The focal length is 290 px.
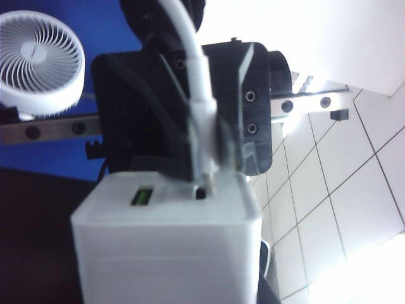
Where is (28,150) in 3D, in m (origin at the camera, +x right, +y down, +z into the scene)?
(-0.457, -0.002, 0.746)

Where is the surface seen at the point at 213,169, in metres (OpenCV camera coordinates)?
(0.003, 0.006, 0.089)

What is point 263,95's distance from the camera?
165 millimetres

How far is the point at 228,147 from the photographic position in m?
0.092

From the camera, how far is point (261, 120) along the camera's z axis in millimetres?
166

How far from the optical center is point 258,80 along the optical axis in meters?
0.164

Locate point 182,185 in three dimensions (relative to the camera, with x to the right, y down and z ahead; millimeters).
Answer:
(-7, 11, 91)

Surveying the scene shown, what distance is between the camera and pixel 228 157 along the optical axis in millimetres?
91

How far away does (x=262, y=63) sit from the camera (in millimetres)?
164

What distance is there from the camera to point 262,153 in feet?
0.553

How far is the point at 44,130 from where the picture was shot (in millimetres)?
165

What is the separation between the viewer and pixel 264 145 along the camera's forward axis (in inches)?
6.65
